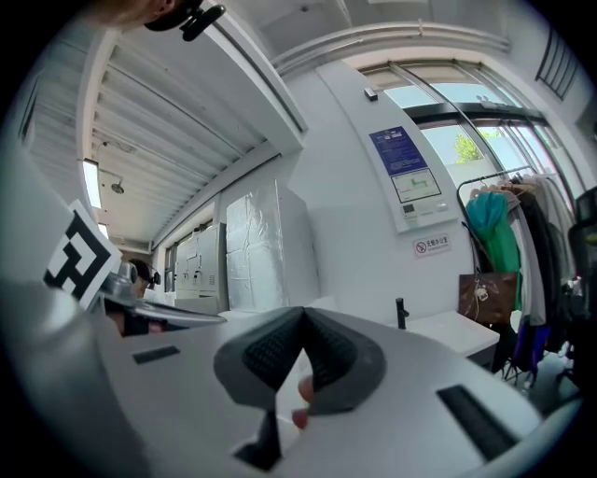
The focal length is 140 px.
If I'm looking through this camera, how far away is the faucet at pixel [400, 312]? In feet, please. 2.0 ft
If I drew a straight line from the spot at [202, 222] to the faucet at pixel [400, 312], how long would it be? In feet, please. 10.5 ft
What's the front-to-back distance from the spot at [192, 273] to the spot at [247, 179], relative to the camera? In feet, please. 2.2 ft
Where along the depth axis is the spot at [263, 282], counting from the camera? In feet, please. 2.1 ft
If you measured straight from the spot at [252, 142] to the spot at [254, 170] with a ruler, what would you get? In feet, please. 1.1 ft
Given the spot at [323, 150] and the spot at [252, 142], return the one farther from the camera. the spot at [252, 142]
